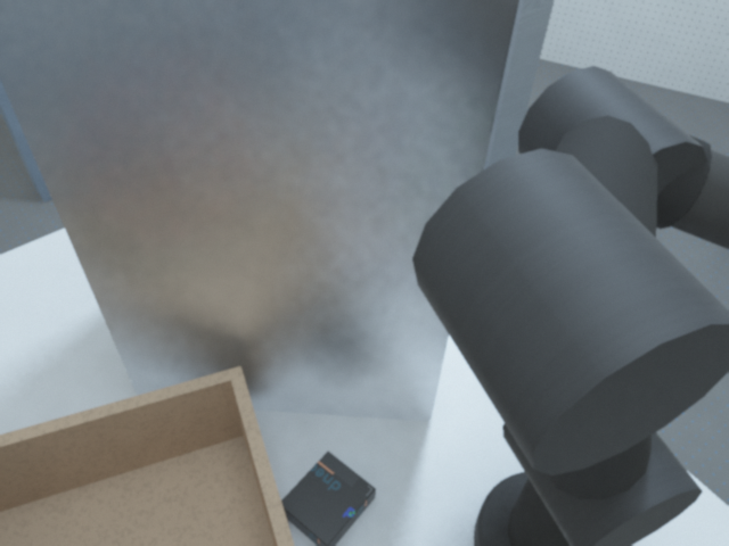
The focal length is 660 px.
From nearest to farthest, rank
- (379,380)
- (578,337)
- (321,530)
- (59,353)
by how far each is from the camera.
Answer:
(578,337)
(321,530)
(379,380)
(59,353)

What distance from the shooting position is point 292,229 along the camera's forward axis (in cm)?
54.9

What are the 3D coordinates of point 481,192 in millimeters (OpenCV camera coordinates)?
(54, -37, 305)

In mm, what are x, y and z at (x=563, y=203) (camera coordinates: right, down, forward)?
(88, -31, 291)

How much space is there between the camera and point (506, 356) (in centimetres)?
27.7

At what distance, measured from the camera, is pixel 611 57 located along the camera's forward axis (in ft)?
8.178

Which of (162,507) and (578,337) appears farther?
(162,507)

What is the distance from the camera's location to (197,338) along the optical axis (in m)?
0.674

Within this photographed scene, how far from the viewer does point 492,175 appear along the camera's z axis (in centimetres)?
30.7

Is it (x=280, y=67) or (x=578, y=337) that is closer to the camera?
(x=578, y=337)

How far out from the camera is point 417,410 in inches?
29.70

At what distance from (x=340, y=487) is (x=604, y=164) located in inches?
17.52

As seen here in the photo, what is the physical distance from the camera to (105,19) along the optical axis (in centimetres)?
41.9

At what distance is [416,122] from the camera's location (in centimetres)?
46.3

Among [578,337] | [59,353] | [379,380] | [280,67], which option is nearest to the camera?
[578,337]

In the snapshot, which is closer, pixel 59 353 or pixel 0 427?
pixel 0 427

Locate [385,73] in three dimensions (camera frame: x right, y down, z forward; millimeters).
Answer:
(14, -133, 436)

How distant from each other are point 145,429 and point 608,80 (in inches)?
21.67

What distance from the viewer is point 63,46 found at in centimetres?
43.4

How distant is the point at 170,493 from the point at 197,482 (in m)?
0.030

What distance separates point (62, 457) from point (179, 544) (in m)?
0.146

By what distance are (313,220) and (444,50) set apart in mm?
181

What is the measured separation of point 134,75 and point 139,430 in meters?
0.376
